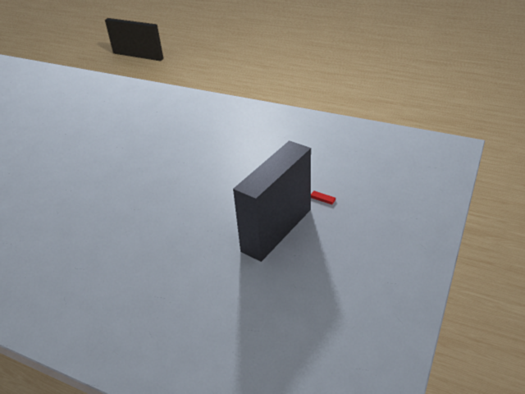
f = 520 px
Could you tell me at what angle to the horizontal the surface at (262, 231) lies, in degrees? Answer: ~90°
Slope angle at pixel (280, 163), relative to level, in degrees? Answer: ~0°
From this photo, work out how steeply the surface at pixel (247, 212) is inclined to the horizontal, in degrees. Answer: ~90°
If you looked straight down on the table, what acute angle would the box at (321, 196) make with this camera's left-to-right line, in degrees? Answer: ~32°
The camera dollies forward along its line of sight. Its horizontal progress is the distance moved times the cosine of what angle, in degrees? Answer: ~39°
